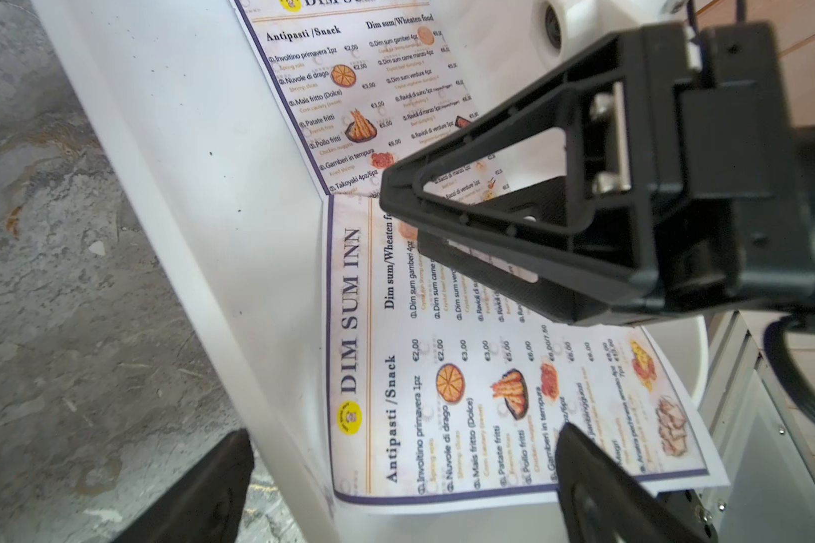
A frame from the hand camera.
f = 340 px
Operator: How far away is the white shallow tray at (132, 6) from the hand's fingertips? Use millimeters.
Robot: 216 millimeters from the fingertips.
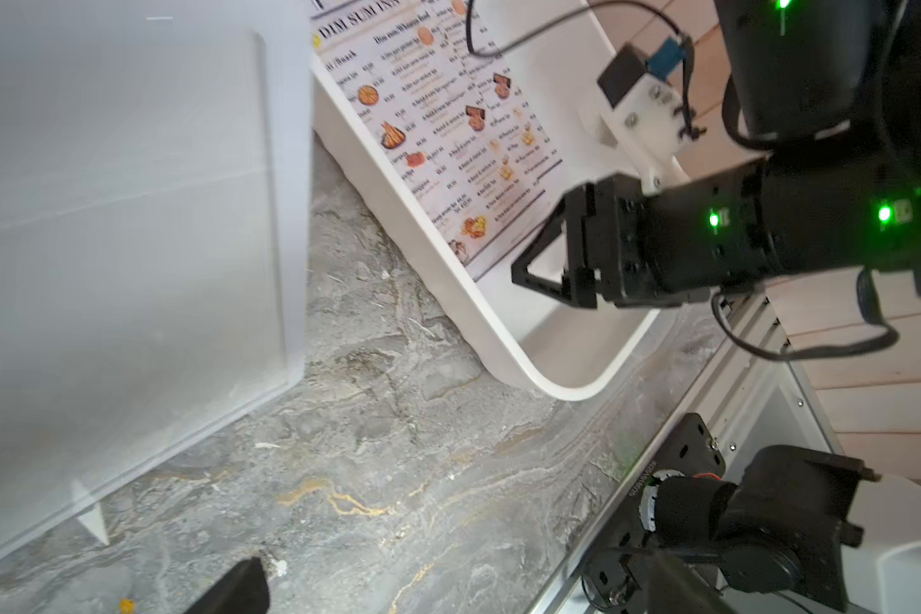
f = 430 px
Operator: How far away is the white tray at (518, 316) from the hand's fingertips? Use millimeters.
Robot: 266 millimeters from the fingertips.
